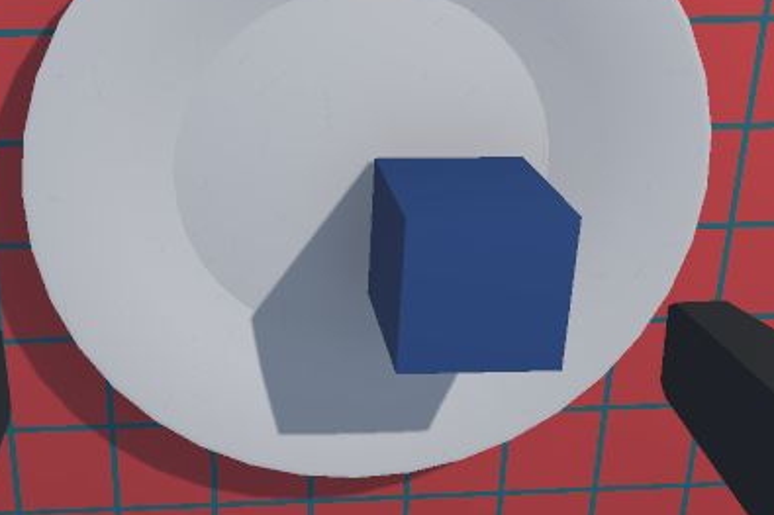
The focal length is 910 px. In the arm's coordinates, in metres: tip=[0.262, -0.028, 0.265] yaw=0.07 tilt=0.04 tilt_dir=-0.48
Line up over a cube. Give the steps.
Cube: pixel (471, 265)
Going straight down, the gripper lands at: (254, 27)
Gap right in the picture ~ 0.069 m
Gap up in the picture ~ -0.074 m
Picture right, in the arm's axes = (cos(yaw), sin(yaw)) = (cos(0.07), sin(0.07)) = (0.998, 0.070)
Picture up, in the arm's axes = (-sin(yaw), cos(yaw)) = (-0.070, 0.998)
Move = gap right * picture right + gap up * picture up = 0.069 * (0.998, 0.070) + (-0.074) * (-0.070, 0.998) = (0.074, -0.069) m
Goal = tip + move = (0.262, -0.028) + (0.074, -0.069) = (0.336, -0.097) m
Length of the move = sqrt(0.074**2 + (-0.069)**2) = 0.101 m
Lined up to begin with (within 0.02 m)? 0.101 >= 0.02, so no
